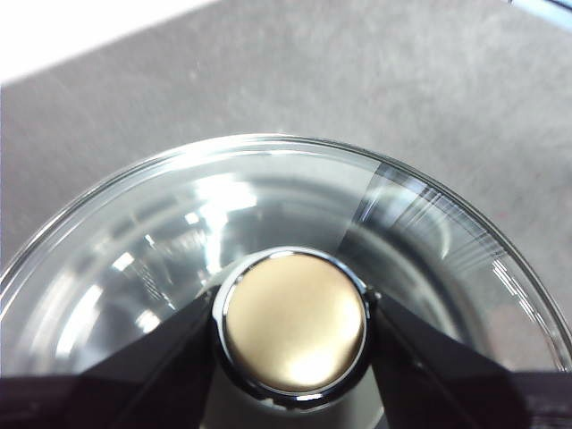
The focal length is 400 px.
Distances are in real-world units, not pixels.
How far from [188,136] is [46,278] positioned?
0.324m

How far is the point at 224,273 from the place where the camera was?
0.583 ft

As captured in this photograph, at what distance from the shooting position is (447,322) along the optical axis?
19.2 cm

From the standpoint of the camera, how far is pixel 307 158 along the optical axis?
0.209 m

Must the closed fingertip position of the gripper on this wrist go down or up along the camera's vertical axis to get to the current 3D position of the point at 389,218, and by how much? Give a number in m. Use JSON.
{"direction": "up", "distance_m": 0.025}

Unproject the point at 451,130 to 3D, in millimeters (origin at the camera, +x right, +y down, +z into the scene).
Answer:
(204, -109, 522)

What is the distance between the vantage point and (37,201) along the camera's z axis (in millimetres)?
414

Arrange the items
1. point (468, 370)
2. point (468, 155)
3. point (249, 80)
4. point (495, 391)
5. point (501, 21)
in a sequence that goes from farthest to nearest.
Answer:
point (501, 21)
point (249, 80)
point (468, 155)
point (468, 370)
point (495, 391)

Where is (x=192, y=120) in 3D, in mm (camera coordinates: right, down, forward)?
(-121, -115, 492)

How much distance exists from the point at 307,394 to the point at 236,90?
48.8 cm

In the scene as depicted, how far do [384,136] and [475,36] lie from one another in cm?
30.5

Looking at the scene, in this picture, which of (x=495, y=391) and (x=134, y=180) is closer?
(x=495, y=391)

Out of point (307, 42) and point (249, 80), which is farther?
point (307, 42)

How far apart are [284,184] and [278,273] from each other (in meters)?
0.105

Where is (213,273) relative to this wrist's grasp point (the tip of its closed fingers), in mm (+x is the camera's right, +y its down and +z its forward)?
(-41, 3, 78)

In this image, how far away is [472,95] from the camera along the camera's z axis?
1.860ft

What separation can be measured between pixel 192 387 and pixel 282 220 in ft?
0.404

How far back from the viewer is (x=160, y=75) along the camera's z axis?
1.768ft

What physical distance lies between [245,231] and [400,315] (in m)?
0.120

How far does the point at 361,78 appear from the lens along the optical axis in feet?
1.878

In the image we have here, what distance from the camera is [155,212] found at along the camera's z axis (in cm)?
19.9

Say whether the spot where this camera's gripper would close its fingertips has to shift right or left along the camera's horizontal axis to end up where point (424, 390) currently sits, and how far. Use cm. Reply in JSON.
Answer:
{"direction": "right", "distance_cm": 2.7}

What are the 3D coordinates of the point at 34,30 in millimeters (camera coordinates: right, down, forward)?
(-316, -226, 497)

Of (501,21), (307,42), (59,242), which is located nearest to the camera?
(59,242)

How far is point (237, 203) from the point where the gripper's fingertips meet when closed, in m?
0.090

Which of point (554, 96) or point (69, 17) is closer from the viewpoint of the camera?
point (69, 17)

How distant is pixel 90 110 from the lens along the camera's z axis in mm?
490
